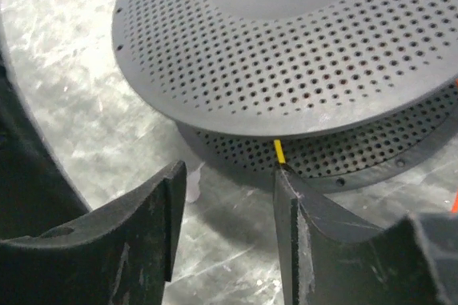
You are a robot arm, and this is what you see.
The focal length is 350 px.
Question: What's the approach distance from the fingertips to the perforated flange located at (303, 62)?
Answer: approx. 1 in

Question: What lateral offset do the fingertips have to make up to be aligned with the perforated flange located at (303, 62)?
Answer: 1 in right

